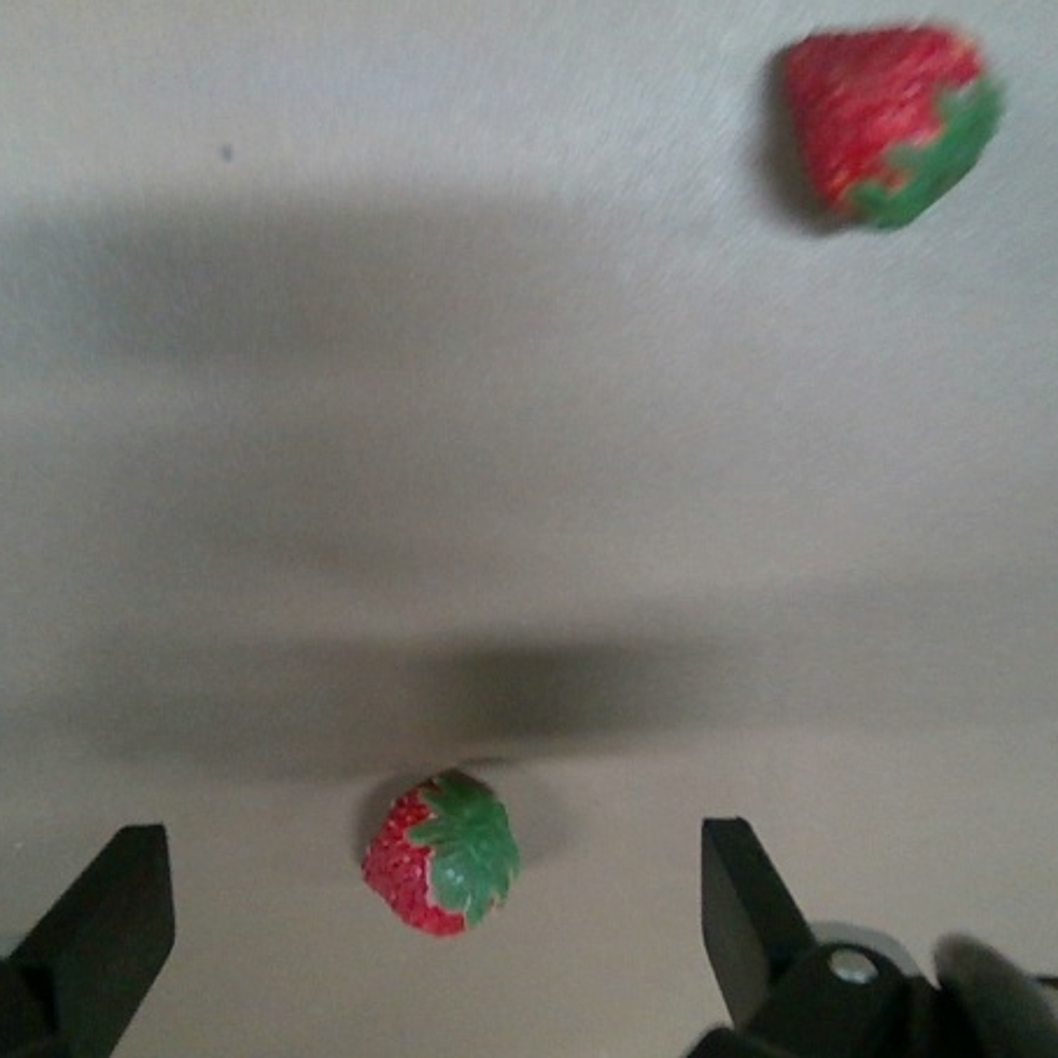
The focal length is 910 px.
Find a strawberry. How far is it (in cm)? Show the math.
Position in the image: (893, 108)
Edges: (887, 29), (903, 224)
Size in pixels = √((903 − 887)² + (224 − 29)²) = 196 px
Physical size ≈ 3.2 cm
Distance from the camera = focal length × physical size / size in pixels = 910 × 3.2 / 196 = 14.9 cm
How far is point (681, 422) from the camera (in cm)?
18.2
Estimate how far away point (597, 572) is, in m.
0.192
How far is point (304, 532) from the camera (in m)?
0.190
